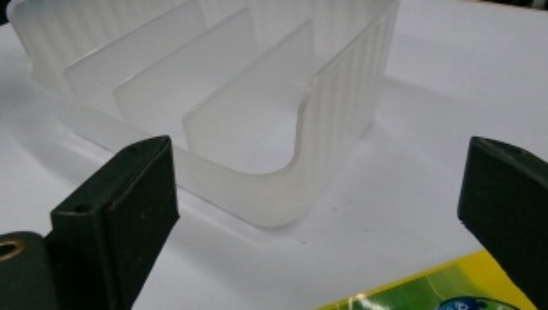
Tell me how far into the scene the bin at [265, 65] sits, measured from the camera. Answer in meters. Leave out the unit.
0.239
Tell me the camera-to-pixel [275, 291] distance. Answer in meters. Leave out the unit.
0.184
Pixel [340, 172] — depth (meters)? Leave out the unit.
0.235
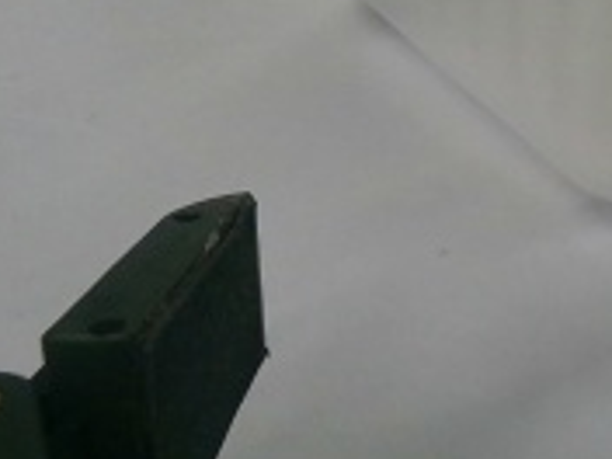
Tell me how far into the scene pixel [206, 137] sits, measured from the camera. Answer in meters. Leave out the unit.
0.208
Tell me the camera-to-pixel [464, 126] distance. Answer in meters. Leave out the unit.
0.201
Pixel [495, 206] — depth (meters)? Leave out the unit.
0.183
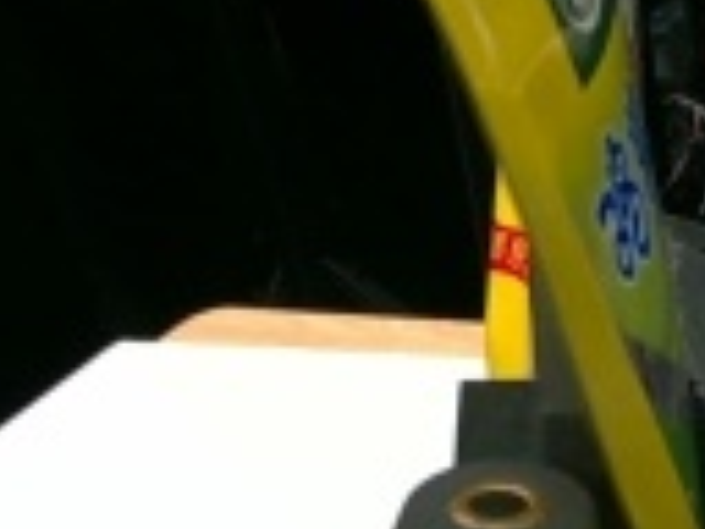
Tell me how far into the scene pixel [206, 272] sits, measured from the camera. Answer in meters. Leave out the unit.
1.712
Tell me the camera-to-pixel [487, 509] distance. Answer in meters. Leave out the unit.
0.076
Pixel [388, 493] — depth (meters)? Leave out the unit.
0.518
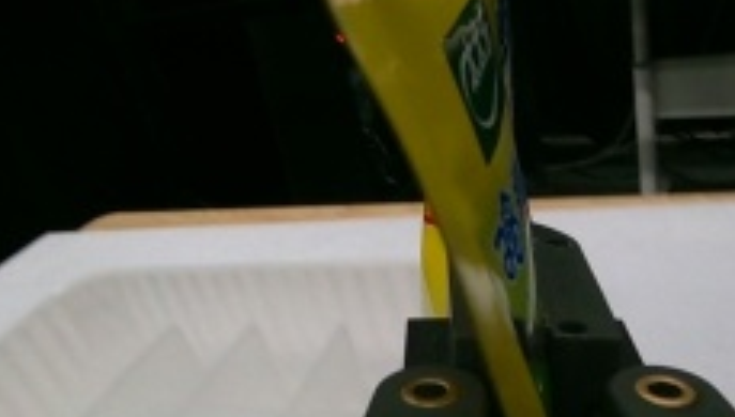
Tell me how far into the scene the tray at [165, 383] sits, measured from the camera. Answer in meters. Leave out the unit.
0.406
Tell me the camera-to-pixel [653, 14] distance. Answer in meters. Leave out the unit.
1.690
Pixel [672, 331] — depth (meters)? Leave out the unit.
0.368
